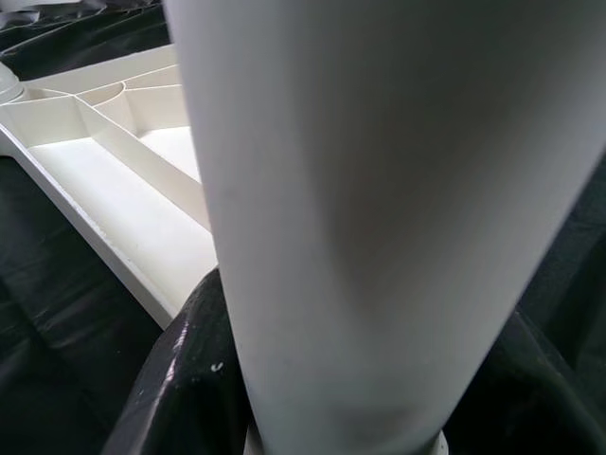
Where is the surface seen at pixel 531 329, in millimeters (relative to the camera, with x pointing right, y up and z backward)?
(36, -17, -60)

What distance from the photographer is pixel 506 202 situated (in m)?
0.050

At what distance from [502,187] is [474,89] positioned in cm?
1.4

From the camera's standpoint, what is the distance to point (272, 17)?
1.57 inches

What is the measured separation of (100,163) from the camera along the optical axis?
0.267 metres

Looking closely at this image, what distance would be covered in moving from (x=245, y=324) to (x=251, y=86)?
0.033m

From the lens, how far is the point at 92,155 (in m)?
0.274

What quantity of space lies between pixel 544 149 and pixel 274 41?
3.5cm

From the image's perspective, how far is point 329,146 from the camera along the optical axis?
46mm

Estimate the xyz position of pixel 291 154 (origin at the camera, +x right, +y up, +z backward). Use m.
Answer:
(-0.001, 0.008, -0.048)

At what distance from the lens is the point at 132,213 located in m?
0.221

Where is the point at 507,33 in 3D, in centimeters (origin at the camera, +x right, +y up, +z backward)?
(2.1, 1.9, -3.8)

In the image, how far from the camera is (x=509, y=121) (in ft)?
0.143

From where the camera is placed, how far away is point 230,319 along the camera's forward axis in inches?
2.58

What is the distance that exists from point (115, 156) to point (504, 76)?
0.930 feet

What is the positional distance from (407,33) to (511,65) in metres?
0.012

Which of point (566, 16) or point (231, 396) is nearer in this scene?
point (566, 16)

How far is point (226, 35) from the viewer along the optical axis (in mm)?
43

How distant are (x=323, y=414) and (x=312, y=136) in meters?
0.040
